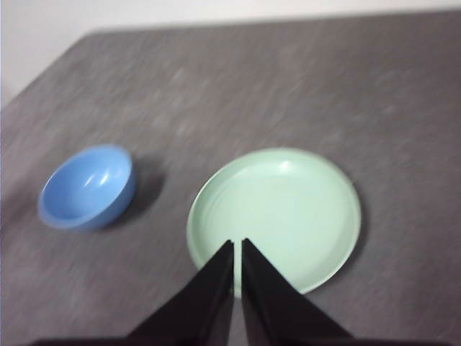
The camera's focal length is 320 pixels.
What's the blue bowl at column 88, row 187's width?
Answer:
I'd say 13.6 centimetres.
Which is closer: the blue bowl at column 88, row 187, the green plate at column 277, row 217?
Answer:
The green plate, I think.
